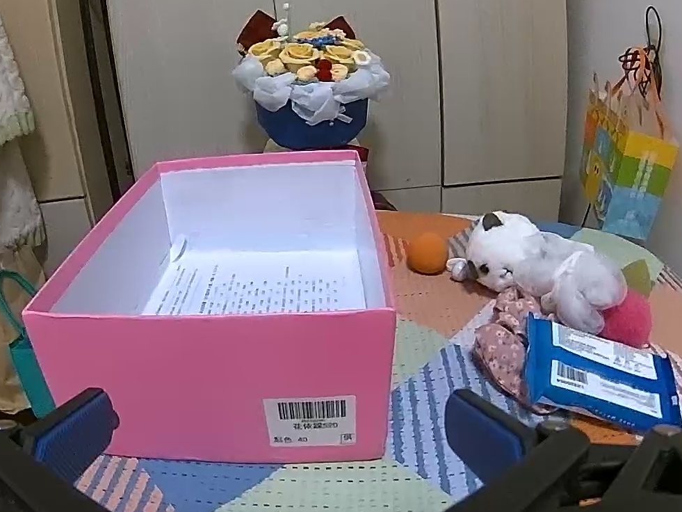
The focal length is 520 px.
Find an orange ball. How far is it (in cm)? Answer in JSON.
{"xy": [427, 252], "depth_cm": 48.2}
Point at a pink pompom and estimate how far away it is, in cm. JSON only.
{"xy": [628, 324], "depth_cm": 32.7}
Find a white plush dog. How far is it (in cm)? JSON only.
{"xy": [509, 252], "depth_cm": 40.3}
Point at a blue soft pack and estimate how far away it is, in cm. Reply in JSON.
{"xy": [578, 371], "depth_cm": 29.6}
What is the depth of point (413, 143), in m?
1.119
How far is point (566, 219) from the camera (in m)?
1.220
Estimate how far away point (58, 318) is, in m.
0.261
